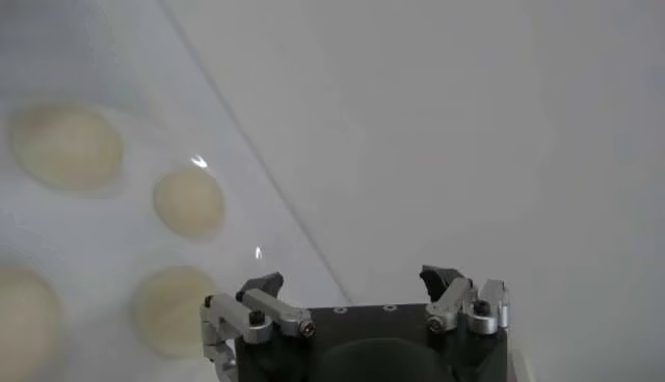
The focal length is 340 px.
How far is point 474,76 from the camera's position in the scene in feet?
1.508

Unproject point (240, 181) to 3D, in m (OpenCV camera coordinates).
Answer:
(-0.147, -0.025, 0.531)

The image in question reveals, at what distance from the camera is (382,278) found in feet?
1.925

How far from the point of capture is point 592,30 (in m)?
0.402

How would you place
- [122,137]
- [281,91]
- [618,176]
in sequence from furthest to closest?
[281,91] > [618,176] > [122,137]

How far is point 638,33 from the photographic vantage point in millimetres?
388

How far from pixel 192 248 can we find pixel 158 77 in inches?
10.88

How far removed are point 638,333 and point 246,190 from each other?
59.2 centimetres

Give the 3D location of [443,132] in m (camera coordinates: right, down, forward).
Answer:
(0.155, -0.094, 0.491)

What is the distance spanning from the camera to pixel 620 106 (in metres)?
0.410

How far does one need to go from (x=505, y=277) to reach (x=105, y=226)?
0.515m

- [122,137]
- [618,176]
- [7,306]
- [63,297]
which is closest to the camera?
[7,306]

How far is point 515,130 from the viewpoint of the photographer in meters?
0.457

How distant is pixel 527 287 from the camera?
0.502 m

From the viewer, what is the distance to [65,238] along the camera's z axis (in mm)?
285

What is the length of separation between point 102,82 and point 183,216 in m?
0.190

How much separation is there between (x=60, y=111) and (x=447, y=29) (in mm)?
460

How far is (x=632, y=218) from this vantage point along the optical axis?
43.4 cm

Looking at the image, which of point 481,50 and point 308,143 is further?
point 308,143

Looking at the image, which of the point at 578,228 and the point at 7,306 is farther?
the point at 578,228

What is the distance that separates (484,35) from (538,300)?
1.257ft

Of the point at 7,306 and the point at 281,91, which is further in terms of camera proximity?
the point at 281,91

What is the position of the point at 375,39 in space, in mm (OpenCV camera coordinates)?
(58, -228, 493)
